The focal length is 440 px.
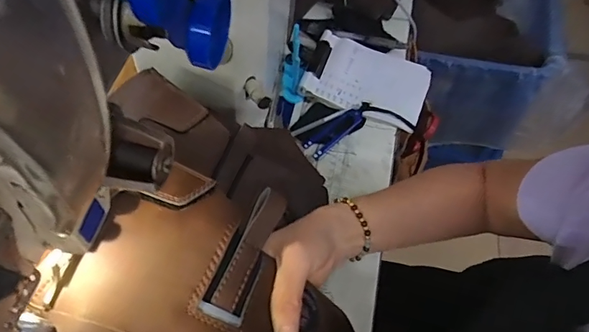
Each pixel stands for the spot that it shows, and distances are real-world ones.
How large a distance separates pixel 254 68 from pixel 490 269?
1.240 feet

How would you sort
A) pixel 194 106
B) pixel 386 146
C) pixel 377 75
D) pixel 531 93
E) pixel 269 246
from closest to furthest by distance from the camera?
1. pixel 269 246
2. pixel 194 106
3. pixel 386 146
4. pixel 377 75
5. pixel 531 93

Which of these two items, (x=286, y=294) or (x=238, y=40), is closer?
(x=286, y=294)

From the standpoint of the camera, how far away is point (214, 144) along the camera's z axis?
1.229 ft

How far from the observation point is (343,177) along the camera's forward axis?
19.00 inches

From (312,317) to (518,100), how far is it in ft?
2.191

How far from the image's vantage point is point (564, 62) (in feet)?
2.510

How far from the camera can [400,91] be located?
0.566 metres

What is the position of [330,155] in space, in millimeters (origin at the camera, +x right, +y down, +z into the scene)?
(41, -12, 498)

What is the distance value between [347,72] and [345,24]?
75mm

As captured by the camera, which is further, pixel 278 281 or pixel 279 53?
pixel 279 53

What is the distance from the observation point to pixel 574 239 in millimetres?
284

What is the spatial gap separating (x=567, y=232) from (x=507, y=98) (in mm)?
580

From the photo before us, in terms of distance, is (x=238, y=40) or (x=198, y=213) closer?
(x=198, y=213)

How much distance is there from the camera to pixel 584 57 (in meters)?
1.382

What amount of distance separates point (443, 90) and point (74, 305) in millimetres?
740

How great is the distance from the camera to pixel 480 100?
0.812 meters

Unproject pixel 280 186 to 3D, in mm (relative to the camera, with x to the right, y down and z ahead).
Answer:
(-13, 19, 421)

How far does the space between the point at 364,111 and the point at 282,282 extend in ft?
0.937

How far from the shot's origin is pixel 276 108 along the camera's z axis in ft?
1.745

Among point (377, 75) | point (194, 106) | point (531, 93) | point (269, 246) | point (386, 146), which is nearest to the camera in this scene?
point (269, 246)

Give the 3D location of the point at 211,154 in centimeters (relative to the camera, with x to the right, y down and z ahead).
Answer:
(-6.9, -1.0, 36.9)

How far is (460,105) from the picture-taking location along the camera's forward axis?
82.9cm
